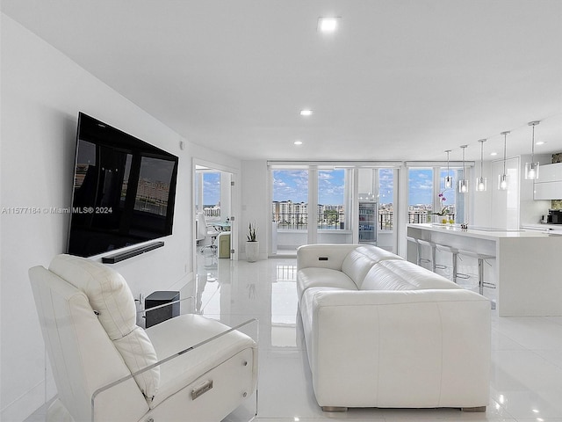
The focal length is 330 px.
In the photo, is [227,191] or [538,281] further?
[227,191]

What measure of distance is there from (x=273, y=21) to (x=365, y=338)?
193 cm

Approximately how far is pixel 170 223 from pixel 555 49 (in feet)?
13.1

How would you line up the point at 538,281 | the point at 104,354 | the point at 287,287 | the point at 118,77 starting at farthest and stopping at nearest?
the point at 287,287, the point at 538,281, the point at 118,77, the point at 104,354

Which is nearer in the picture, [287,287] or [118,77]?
[118,77]

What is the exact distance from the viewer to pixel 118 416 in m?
1.33

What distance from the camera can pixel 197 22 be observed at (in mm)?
1873

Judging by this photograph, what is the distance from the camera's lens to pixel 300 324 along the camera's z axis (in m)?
3.52

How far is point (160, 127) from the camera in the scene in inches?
165

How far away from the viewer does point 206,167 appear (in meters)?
6.11

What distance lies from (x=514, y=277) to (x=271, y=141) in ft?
12.6

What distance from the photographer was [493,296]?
4723 mm

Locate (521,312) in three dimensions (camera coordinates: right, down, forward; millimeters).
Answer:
(2859, 1207, 3895)

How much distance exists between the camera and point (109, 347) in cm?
133

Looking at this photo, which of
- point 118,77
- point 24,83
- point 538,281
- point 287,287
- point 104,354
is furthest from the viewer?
point 287,287

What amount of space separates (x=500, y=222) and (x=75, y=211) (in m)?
8.26

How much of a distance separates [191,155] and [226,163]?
1471mm

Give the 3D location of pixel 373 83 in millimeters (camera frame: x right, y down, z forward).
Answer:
(791, -1084, 2795)

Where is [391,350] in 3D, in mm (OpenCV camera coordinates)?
(666, 841, 1976)

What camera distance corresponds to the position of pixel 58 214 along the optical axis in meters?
2.31

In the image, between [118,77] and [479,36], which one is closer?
[479,36]

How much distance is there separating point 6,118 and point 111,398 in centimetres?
163

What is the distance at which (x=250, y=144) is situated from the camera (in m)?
5.70
